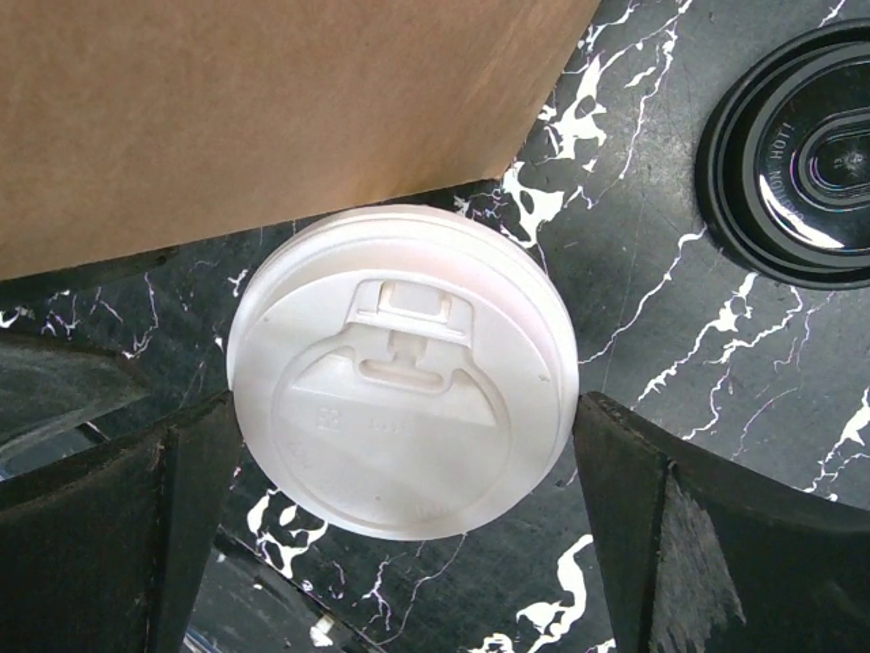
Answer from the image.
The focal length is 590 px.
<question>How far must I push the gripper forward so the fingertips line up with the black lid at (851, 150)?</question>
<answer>3.3 in from the fingertips.</answer>
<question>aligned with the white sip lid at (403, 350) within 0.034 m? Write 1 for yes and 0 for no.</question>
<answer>1</answer>
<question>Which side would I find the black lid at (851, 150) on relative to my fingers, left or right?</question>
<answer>Right, as far as I can tell.</answer>
